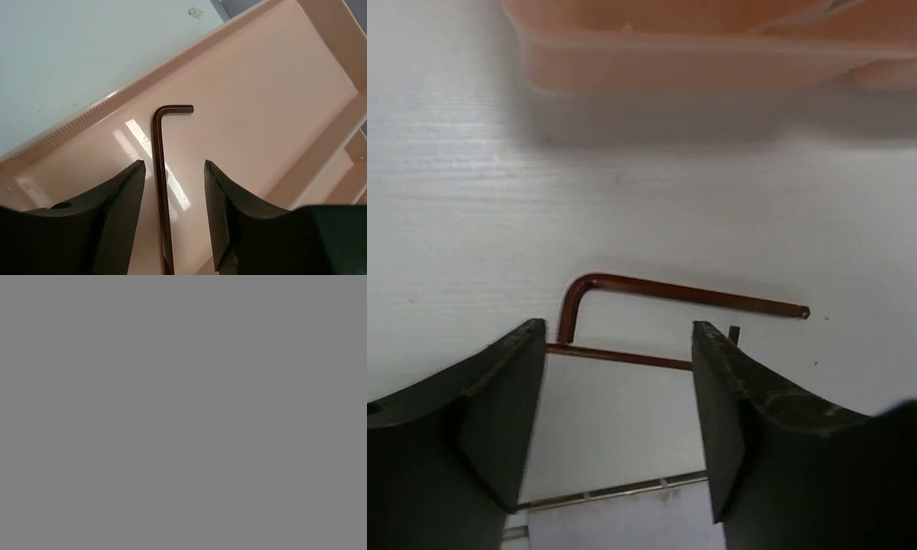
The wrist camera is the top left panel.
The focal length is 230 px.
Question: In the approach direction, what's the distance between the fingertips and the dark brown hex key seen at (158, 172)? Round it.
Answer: 0.02 m

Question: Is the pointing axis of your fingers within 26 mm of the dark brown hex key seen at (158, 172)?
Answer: no

